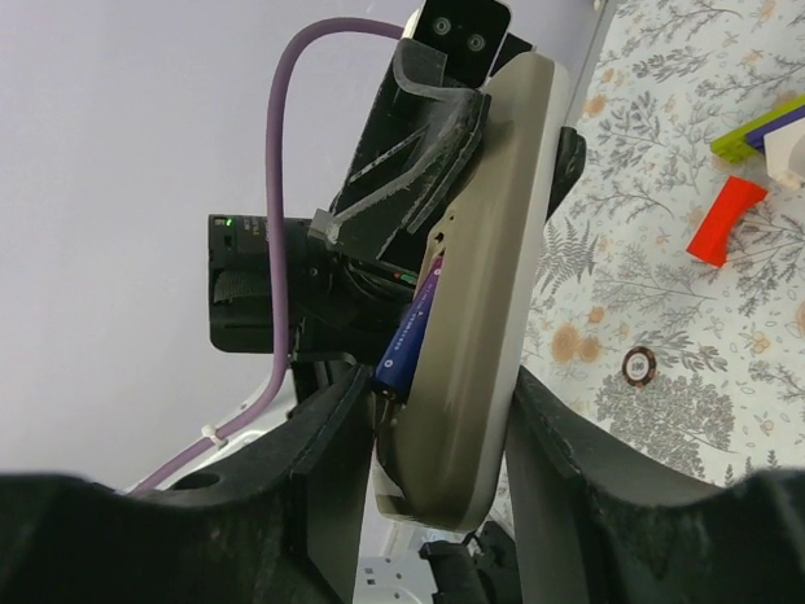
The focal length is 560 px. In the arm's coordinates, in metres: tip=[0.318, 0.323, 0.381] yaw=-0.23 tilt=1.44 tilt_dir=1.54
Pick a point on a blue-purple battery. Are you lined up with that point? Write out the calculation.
Blue-purple battery: at (397, 368)
Where the gripper would land, going straight down: (439, 375)
Error right in the picture ≈ 0.001 m
Error up in the picture ≈ -0.001 m
Picture right, in the arm's axes = (cos(yaw), sin(yaw)) = (cos(-0.23), sin(-0.23)) = (0.974, -0.228)
Picture up, in the arm's axes = (-sin(yaw), cos(yaw)) = (0.228, 0.974)
Move = error right * picture right + error up * picture up = 0.001 * (0.974, -0.228) + (-0.001) * (0.228, 0.974) = (0.001, -0.001) m
Target = tip + move = (0.318, 0.323) + (0.001, -0.001) = (0.319, 0.322) m
Length of the move = sqrt(0.001^2 + (-0.001)^2) = 0.001 m
Lined up (within 0.02 m)? 0.001 < 0.02, so yes
